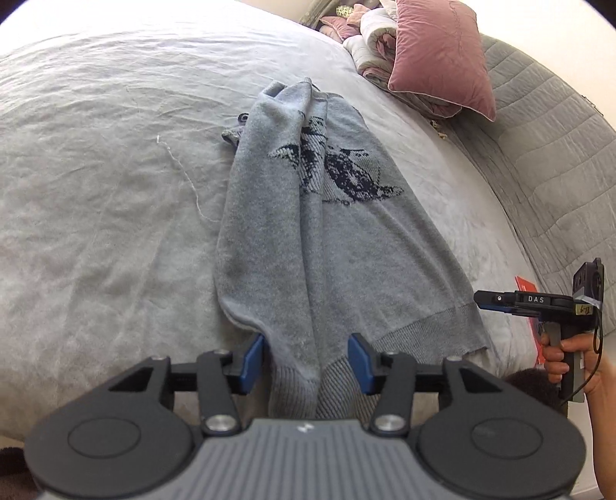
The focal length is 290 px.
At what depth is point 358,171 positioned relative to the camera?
1.236ft

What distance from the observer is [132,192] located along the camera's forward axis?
19.2 centimetres

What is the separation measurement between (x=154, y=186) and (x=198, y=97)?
18.0 centimetres

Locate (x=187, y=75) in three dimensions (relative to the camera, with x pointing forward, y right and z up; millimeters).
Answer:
(322, -173, 286)

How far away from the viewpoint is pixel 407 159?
54.9 cm

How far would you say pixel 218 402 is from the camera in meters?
0.068

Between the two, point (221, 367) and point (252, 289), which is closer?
point (221, 367)

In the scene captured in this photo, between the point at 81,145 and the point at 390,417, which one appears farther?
the point at 81,145

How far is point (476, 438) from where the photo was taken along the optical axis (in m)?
0.049

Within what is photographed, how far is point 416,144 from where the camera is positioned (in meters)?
0.655

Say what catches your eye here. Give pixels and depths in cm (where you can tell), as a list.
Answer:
- loose white thread (191, 184)
- grey sweater (327, 230)
- wide bed (96, 192): 17.4 cm
- pink pillow (439, 53): 67.4 cm

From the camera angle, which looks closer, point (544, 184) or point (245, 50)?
point (245, 50)

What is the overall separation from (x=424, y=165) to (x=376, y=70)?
57.3cm

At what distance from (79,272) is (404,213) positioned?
0.375 metres

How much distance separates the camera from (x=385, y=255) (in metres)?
0.313

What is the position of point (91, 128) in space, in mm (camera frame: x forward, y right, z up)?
(195, -209, 139)

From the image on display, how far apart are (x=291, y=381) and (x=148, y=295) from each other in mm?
104

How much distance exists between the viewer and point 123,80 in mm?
250
